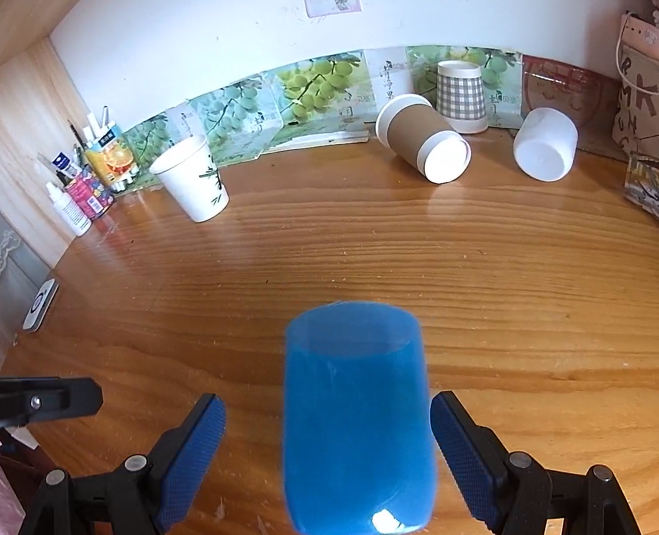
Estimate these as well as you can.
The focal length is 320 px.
Input: What's nearer the camera in this picture, the surface at (484, 462) or the surface at (538, 331)?
Output: the surface at (484, 462)
Input: How far does the camera sit from the surface at (58, 293)? Measure in cm. No need to be exact. Spell it out.
Output: thirty-seven centimetres
Input: From the surface at (436, 154), how far is the surface at (58, 293)? Measure in cm. No need to be exact. Spell it out.
Output: fifty-six centimetres
Input: What's the depth to the surface at (522, 224)? Measure in cm. No need to be exact. Spell it out.
Output: twenty-three centimetres
Input: Looking at this photo, what's the depth of the surface at (325, 129)? Measure in cm. No need to be exact. Spell it out.
Output: forty-three centimetres
Input: Distance from the surface at (538, 331) to the surface at (522, 224)? Measure in cm. No need to be exact. Spell it out.
Output: ten centimetres
